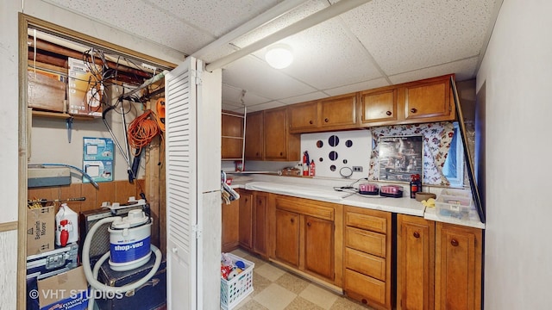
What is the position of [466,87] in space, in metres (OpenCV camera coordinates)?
(1.84, -0.66, 1.96)

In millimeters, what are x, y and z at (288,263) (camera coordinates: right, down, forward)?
(150, 1313, 2432)

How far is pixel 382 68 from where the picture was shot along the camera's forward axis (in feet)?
5.52

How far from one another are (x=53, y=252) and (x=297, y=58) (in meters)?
2.36

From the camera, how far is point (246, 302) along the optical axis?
6.29 feet

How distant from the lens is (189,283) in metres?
1.30

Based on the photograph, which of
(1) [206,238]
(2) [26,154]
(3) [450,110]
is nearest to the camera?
(2) [26,154]

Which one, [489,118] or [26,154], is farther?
[489,118]

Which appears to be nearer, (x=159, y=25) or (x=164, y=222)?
(x=159, y=25)

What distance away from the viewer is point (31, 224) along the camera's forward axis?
58.4 inches

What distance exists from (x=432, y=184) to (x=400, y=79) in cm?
111

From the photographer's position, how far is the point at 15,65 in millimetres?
881

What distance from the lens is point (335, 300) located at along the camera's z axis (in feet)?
6.47

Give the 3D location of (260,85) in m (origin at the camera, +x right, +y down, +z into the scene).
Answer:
(-0.17, -0.73, 2.12)

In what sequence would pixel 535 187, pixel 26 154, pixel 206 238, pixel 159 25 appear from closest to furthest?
1. pixel 535 187
2. pixel 26 154
3. pixel 159 25
4. pixel 206 238

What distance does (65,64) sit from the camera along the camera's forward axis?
70.0 inches

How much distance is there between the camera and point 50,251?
1.52 m

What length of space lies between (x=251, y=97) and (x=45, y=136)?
1.97 meters

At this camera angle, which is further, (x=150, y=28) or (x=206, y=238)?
(x=206, y=238)

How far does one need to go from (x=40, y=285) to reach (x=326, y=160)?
286 cm

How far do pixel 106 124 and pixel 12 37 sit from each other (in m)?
1.35

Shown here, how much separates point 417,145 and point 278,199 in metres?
1.67

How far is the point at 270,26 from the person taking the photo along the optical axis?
1.13 meters
